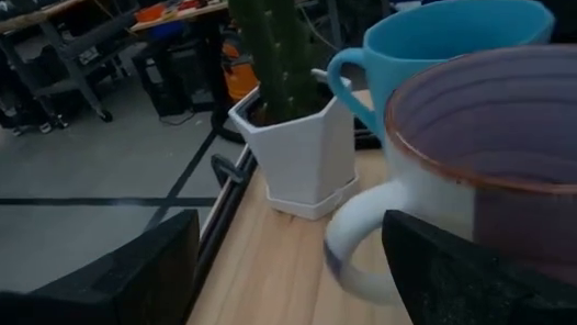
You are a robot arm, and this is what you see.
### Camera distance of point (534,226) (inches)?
~3.6 inches.

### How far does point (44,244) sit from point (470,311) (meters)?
~2.394 meters.

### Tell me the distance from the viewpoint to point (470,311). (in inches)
~2.8 inches.

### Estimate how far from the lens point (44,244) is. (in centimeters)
~193.4 centimeters.

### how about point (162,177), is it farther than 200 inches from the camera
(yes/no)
No.

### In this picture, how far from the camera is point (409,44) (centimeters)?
~22.0 centimeters.

